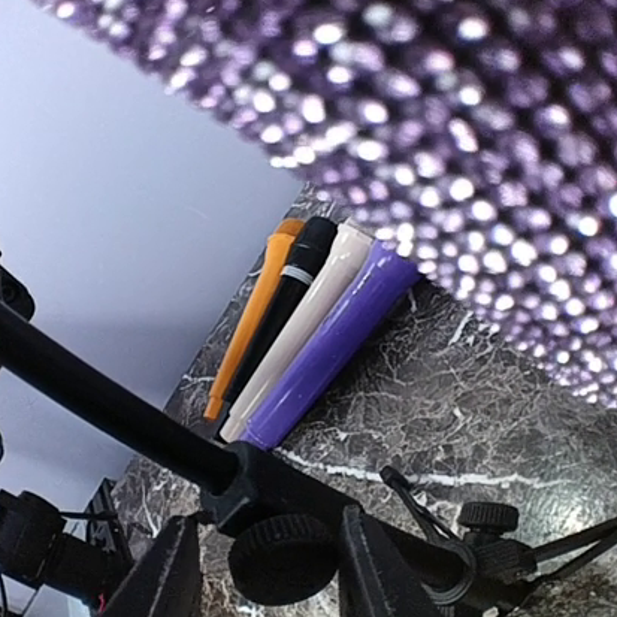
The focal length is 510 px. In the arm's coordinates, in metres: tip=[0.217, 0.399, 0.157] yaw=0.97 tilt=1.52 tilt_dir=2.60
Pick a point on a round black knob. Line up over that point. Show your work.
Round black knob: pixel (284, 557)
Going straight down, the gripper lands at: (270, 537)
Error right in the image ≈ 0.003 m
Error up in the image ≈ -0.006 m
Image right, in the arm's axes = (cos(yaw), sin(yaw)) = (cos(0.97), sin(0.97)) = (0.565, 0.825)
Image up, in the arm's axes = (-sin(yaw), cos(yaw)) = (-0.825, 0.565)
Move = error right × image right + error up × image up = 0.003 × (0.565, 0.825) + (-0.006) × (-0.825, 0.565) = (0.007, -0.001) m
Target = tip + move = (0.217, 0.399) + (0.007, -0.001) = (0.224, 0.398) m
Distance to move = √(0.007² + (-0.001)²) = 0.007 m
Already lined up (within 0.02 m)? 0.007 < 0.02, so yes
